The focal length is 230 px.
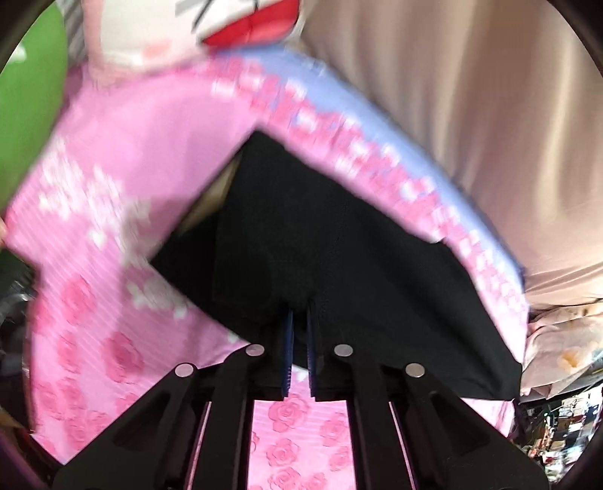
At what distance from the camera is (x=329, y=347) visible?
80 mm

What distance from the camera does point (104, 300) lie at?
12.3cm

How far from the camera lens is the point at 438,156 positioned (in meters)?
0.397

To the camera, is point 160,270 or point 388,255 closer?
point 160,270

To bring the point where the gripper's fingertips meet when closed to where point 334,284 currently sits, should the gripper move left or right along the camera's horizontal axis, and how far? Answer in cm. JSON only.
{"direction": "right", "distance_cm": 2.9}

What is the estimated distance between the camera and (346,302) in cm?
19.5

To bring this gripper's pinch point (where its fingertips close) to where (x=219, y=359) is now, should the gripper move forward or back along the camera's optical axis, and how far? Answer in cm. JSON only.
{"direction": "forward", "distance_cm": 2.0}

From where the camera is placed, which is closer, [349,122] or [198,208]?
[198,208]

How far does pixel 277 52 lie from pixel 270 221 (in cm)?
37.1

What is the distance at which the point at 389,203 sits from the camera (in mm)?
302

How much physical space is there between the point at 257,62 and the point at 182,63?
129mm

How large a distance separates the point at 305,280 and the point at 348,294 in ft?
0.152

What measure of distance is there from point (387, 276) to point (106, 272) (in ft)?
0.841

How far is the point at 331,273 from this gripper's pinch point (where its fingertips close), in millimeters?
73

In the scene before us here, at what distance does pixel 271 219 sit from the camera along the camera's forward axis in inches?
7.40

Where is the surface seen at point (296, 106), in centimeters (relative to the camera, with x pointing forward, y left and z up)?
(28.9, 0.5, 19.8)

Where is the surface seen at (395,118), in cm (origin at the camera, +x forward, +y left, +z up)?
(38.2, -19.0, 25.1)

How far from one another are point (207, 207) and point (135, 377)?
0.496 feet

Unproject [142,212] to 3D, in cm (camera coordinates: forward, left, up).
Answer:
(15.7, 13.0, 2.7)

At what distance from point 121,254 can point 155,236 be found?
0.110 ft

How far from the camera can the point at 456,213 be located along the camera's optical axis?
409mm

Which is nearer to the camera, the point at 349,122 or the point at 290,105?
the point at 290,105

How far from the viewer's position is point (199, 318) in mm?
155

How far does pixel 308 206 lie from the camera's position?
0.215 m

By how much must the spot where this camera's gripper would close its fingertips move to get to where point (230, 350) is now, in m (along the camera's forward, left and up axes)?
(0.027, 0.053, -0.046)

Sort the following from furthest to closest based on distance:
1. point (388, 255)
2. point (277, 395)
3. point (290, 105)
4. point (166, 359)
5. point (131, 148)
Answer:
point (290, 105), point (388, 255), point (131, 148), point (166, 359), point (277, 395)

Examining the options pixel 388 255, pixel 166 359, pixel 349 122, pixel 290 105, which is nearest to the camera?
pixel 166 359
